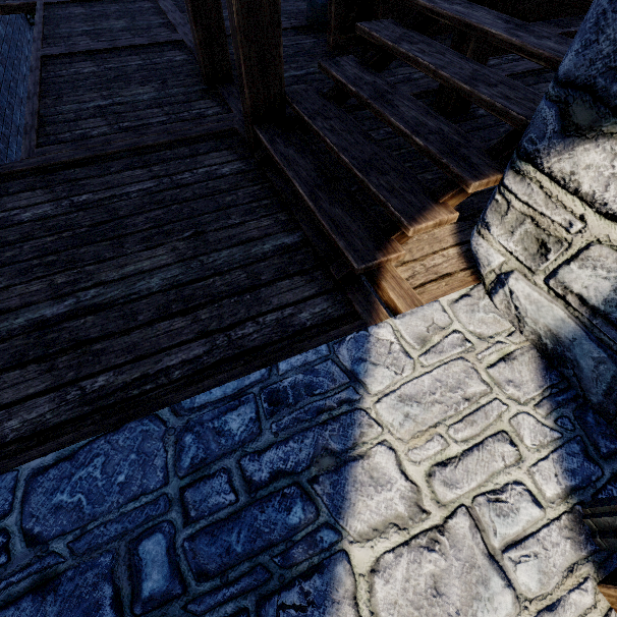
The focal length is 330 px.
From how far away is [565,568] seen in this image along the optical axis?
1.31 meters

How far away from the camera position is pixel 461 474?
1515 millimetres

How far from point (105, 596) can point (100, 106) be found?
458 centimetres

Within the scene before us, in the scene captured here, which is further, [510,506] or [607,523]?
[510,506]

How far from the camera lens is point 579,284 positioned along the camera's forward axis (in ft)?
5.03

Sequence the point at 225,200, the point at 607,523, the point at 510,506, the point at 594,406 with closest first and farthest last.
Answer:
the point at 607,523 → the point at 510,506 → the point at 594,406 → the point at 225,200

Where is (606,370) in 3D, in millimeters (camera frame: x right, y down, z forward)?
(1448, 299, 1551)

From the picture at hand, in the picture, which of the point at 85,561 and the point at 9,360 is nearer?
the point at 85,561

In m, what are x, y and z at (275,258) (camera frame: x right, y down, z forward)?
(-0.24, -0.37, 2.39)

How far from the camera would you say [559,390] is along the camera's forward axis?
1755mm

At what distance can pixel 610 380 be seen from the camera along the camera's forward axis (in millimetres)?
1549

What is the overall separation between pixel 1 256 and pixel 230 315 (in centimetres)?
179

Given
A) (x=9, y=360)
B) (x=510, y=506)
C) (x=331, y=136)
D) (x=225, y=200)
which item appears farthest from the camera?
(x=225, y=200)

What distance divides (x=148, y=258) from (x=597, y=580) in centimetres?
296

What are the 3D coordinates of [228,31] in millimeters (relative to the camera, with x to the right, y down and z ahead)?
(-1308, -4556, 5377)

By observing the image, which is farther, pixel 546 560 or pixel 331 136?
pixel 331 136

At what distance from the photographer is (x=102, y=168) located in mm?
3063

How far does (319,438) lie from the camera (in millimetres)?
1614

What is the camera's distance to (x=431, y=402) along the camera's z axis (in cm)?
172

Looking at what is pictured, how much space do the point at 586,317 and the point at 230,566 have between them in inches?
77.1

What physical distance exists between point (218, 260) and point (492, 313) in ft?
6.22

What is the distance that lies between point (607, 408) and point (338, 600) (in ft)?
5.16

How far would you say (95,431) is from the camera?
5.40 ft
